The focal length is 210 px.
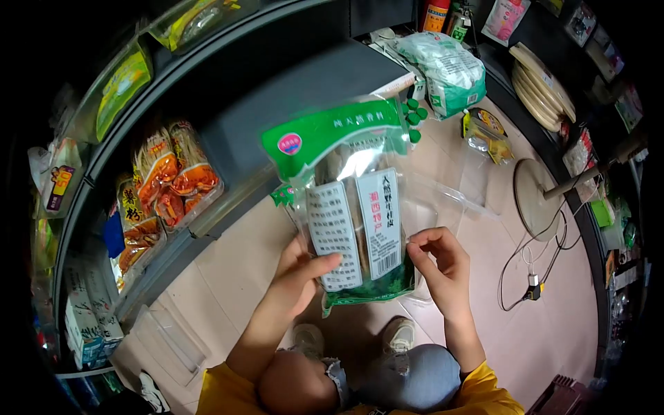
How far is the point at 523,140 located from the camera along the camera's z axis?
0.707m

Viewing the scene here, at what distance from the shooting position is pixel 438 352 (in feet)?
0.738

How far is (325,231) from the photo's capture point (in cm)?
18.8

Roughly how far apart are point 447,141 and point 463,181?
0.176 metres

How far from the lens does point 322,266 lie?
0.191m

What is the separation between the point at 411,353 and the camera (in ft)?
0.778

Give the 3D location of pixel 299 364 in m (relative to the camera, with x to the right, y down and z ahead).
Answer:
(-0.045, 0.214, 0.232)

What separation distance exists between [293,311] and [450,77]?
2.762 ft

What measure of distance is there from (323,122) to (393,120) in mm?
65

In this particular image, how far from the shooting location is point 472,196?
654 millimetres

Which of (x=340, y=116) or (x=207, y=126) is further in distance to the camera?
(x=207, y=126)

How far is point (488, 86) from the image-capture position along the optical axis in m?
0.973

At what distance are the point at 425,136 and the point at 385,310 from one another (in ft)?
2.111

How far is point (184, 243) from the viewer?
505mm

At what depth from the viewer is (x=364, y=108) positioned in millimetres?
175

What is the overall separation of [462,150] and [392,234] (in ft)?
2.409

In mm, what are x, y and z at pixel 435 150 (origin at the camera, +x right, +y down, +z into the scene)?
(387, -216, 722)

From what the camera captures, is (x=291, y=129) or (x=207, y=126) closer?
(x=291, y=129)

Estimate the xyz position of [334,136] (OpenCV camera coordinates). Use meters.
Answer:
(0.002, -0.060, 0.172)

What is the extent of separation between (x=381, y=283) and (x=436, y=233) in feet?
0.264
